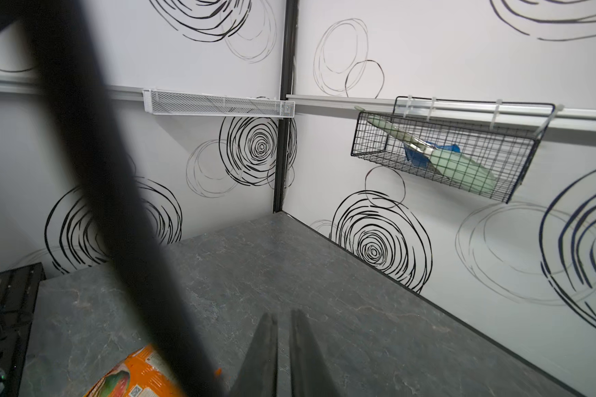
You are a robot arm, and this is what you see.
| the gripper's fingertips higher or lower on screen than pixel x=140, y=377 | higher |
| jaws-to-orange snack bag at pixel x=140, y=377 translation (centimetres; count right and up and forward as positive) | [-19, -27, 11] |
